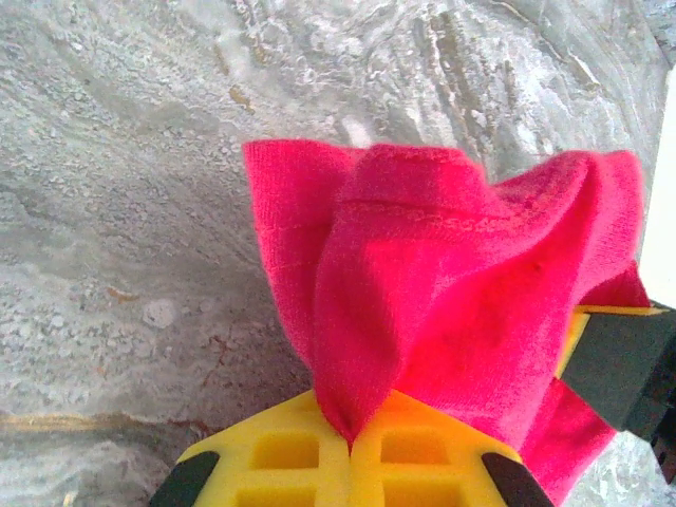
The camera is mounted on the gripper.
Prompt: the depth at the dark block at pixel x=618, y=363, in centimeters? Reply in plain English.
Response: The camera is separated from the dark block at pixel x=618, y=363 by 19.1 cm.

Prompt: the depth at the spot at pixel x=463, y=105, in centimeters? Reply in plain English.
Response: The camera is separated from the spot at pixel x=463, y=105 by 23.9 cm.

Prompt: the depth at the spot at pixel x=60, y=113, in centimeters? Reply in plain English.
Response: The camera is separated from the spot at pixel x=60, y=113 by 11.9 cm.

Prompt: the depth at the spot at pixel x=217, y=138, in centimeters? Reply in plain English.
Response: The camera is separated from the spot at pixel x=217, y=138 by 14.8 cm.

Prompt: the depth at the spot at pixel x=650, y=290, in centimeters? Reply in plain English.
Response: The camera is separated from the spot at pixel x=650, y=290 by 49.4 cm.

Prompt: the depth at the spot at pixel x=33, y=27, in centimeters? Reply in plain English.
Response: The camera is separated from the spot at pixel x=33, y=27 by 11.3 cm.

